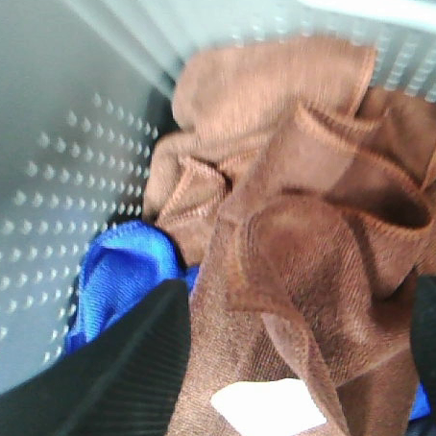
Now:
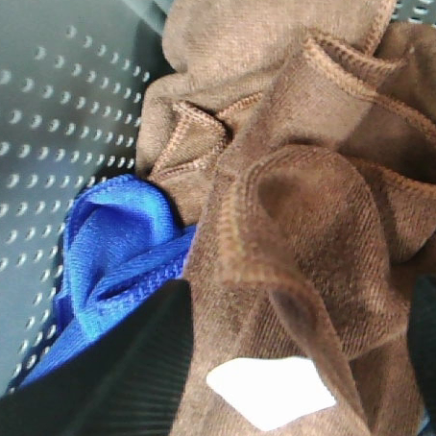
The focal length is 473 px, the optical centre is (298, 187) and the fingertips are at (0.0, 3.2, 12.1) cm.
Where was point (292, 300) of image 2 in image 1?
[287, 326]
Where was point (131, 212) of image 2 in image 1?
[139, 256]
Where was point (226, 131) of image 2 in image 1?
[226, 182]
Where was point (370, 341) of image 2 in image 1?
[354, 369]
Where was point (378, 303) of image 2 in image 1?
[361, 335]
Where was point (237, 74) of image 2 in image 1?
[238, 135]
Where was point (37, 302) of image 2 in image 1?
[53, 338]
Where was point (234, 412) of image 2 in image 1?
[235, 435]
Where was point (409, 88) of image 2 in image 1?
[385, 145]
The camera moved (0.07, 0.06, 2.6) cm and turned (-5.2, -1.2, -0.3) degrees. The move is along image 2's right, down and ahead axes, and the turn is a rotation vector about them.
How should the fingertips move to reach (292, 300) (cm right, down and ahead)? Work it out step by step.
Match in image 1: (287, 326)
Lens distortion: small
Corrected for the turn = (287, 326) rotated by (5.2, 1.2, 0.3) degrees = (296, 280)
Disparity in y = 280 - 300 = -20 px
Pixels from centre = 280 - 187 = 93 px
Depth = (focal length * move down - pixels from centre * move ahead) / disparity = (473 * 0.06 - 93 * 2.6) / (-20) = (28.38 - 241.8) / (-20) = -213.42 / (-20) = 10.7 cm
Right of the camera = (x - centre x) * depth / focal length = (292 - 298) * 10.7 / 473 = -0.1 cm
Down from the camera = (y - centre y) * depth / focal length = (300 - 187) * 10.7 / 473 = 2.6 cm
Offset = (right, down, depth) - fingertips = (-0.1, 2.6, 10.7) - (0.0, 3.2, 12.1) = (-0.1, -0.6, -1.4) cm
Between the fingers? maybe
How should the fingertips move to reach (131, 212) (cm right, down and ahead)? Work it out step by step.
Match in image 1: (139, 256)
Lens distortion: small
Corrected for the turn = (139, 256) rotated by (5.2, 1.2, 0.3) degrees = (151, 212)
Disparity in x = 151 - 131 = 20 px
Pixels from centre = 151 - 298 = -147 px
Depth = (focal length * move right - pixels from centre * move ahead) / disparity = (473 * 0.07 - (-147) * 2.6) / 20 = (33.11 - (-382.2)) / 20 = 415.31 / 20 = 20.8 cm
Right of the camera = (x - centre x) * depth / focal length = (131 - 298) * 20.8 / 473 = -7.3 cm
Down from the camera = (y - centre y) * depth / focal length = (212 - 187) * 20.8 / 473 = 1.1 cm
Offset = (right, down, depth) - fingertips = (-7.3, 1.1, 20.8) - (0.0, 3.2, 12.1) = (-7.3, -2.1, 8.7) cm
Between the fingers? no
